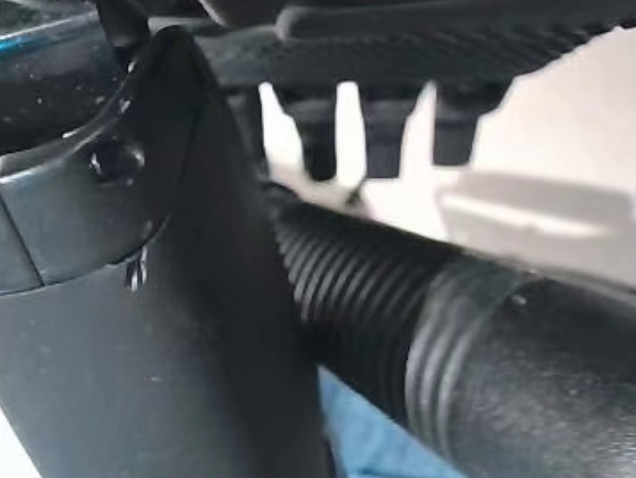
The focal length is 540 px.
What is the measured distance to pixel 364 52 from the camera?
0.08 metres

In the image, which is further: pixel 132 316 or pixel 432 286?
pixel 432 286

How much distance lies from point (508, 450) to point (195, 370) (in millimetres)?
43

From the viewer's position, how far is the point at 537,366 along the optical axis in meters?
0.07

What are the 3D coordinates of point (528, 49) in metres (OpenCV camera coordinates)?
(0.030, -0.027, 0.078)

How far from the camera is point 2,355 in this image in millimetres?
66

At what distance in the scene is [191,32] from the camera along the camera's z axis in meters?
0.07

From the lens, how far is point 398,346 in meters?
0.09

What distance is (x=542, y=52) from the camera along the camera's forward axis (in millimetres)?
80

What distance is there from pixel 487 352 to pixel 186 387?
0.04 meters

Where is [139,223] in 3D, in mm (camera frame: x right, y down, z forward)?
(-20, -2, 60)

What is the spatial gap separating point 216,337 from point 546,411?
0.04m

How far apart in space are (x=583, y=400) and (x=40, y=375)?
0.223ft

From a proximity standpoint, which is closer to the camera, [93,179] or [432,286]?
[93,179]

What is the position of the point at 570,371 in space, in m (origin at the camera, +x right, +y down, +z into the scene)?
(0.033, 0.017, 0.071)

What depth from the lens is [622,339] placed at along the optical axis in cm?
7.1

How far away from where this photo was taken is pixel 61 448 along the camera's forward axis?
0.07 meters

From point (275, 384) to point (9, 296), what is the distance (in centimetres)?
3.7

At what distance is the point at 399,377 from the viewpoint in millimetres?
84

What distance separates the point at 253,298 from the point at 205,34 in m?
0.04

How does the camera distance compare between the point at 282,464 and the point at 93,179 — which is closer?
the point at 93,179
